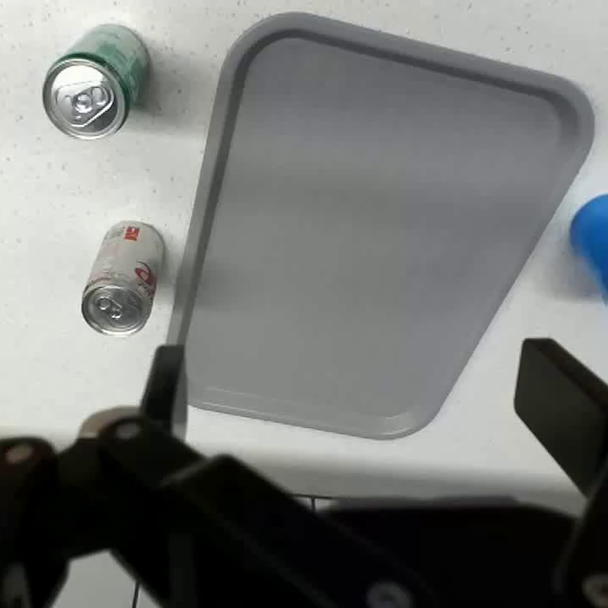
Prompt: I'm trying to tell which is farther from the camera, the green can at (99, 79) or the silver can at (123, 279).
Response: silver can

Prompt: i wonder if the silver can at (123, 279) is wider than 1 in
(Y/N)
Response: Y

